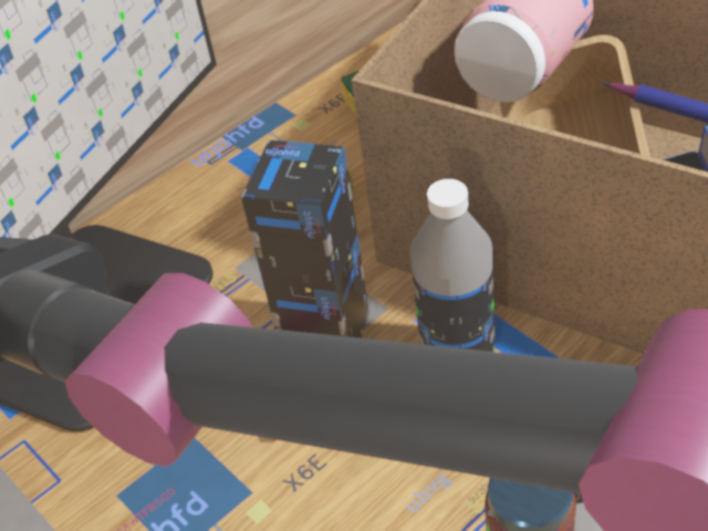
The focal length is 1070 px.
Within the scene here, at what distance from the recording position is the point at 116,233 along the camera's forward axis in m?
1.096

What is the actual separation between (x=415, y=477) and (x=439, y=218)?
0.717 feet

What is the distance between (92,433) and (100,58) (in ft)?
1.071

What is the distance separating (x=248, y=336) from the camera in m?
0.470

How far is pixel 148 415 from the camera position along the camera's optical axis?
475 mm

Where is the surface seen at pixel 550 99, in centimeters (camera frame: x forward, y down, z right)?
(107.3, -16.9, 19.9)

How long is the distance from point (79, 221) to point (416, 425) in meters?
0.806

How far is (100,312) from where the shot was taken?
20.69 inches

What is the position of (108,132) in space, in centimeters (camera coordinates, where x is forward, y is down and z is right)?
(97.2, -12.0, -22.1)

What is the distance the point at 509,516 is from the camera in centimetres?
69.1

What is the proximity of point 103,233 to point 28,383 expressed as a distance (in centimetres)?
19.0

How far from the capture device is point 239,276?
3.445 ft

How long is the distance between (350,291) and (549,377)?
1.784 ft

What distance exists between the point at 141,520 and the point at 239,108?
20.48 inches

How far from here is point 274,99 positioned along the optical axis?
49.26 inches

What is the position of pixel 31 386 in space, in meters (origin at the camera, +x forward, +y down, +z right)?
(0.970, 0.109, -0.290)

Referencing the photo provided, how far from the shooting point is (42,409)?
950 millimetres

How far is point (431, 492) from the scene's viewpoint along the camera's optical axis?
859 mm
